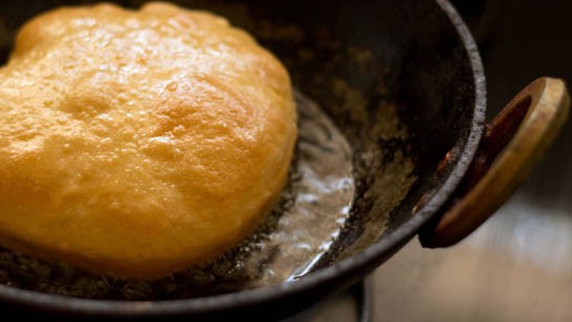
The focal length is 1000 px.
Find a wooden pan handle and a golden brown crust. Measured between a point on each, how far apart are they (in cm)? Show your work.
Wooden pan handle: at (504, 159), depth ≈ 31.6 cm
Golden brown crust: at (123, 138), depth ≈ 37.4 cm
Difference in the image plane ≈ 12.6 cm
Depth difference = 37.4 - 31.6 = 5.8 cm
Total distance = √(difference in the image plane² + depth difference²) = √(12.6² + 5.8²) = 13.9 cm
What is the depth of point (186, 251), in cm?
36.2
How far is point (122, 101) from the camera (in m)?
0.386
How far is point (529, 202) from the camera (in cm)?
45.6
